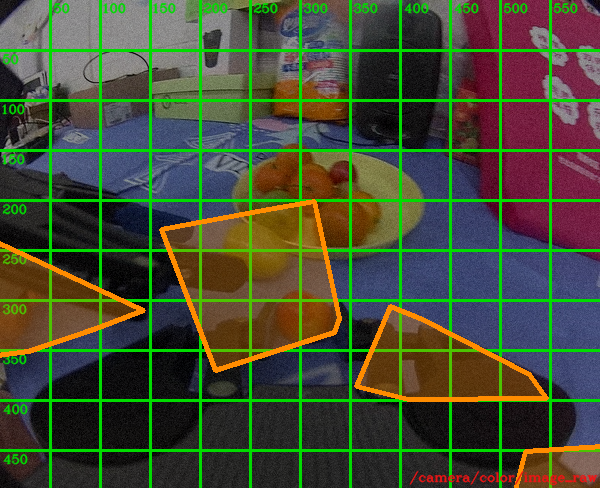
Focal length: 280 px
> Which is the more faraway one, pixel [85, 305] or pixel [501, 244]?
Pixel [501, 244].
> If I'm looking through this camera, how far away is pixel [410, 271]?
About 0.200 meters.
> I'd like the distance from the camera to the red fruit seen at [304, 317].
About 0.122 meters.
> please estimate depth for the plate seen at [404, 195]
About 0.269 meters.
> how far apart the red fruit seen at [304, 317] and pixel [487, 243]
About 0.208 meters.
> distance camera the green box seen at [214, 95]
About 0.451 meters.
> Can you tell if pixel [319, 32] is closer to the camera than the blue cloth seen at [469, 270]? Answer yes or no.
No.
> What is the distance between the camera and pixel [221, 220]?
About 0.241 meters.
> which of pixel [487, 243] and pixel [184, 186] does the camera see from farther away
Pixel [184, 186].
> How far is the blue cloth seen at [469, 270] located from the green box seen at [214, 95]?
About 0.491 meters.
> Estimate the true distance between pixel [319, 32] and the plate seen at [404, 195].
About 0.354 meters.
